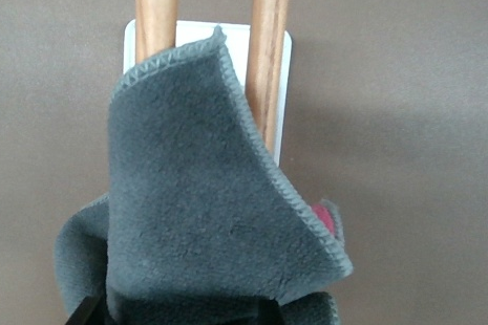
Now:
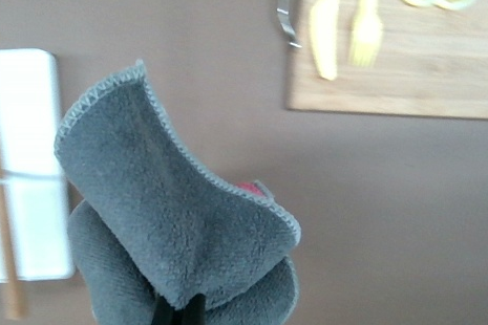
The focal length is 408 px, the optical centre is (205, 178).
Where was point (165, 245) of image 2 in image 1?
moved
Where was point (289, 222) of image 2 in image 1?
moved
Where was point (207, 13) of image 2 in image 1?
out of view
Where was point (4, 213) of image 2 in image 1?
hidden
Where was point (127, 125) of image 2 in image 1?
moved
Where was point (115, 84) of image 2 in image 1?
moved
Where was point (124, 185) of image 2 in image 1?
moved
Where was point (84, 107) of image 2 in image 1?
moved
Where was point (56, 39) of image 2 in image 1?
[299, 14]
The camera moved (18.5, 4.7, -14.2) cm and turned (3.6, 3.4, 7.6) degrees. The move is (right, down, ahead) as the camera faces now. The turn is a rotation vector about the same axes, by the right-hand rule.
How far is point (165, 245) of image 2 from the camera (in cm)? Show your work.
Match in image 1: it moved, so can't triangulate
Estimated depth ≈ 15.3 cm
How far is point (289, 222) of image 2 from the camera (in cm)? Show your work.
Match in image 1: it moved, so can't triangulate
Estimated depth ≈ 15.6 cm
